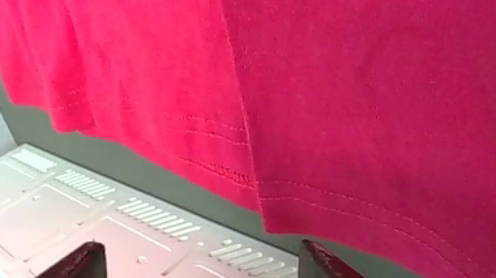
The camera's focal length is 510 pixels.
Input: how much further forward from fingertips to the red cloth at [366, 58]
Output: 1.4 inches
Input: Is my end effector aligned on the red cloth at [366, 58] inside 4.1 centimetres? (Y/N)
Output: N
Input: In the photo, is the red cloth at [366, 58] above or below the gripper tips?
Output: above
